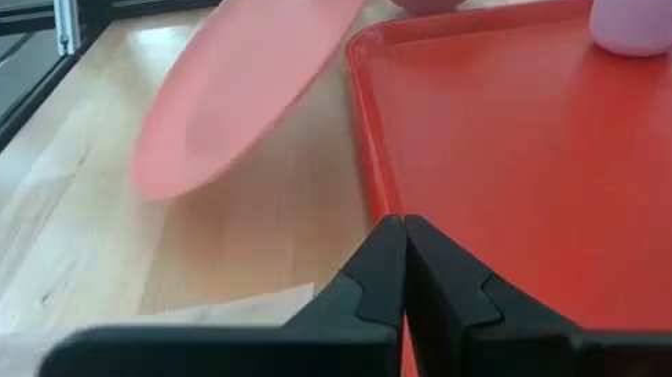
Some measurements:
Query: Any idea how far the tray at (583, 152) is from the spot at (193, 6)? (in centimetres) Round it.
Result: 58 centimetres.
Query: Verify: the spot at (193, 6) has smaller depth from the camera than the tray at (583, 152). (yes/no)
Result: No.
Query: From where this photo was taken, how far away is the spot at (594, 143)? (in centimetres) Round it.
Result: 33 centimetres.
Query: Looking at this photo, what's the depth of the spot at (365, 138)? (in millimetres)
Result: 341 millimetres.
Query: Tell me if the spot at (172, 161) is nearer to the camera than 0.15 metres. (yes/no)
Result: No.
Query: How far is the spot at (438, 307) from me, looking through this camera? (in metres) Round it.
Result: 0.07 metres.
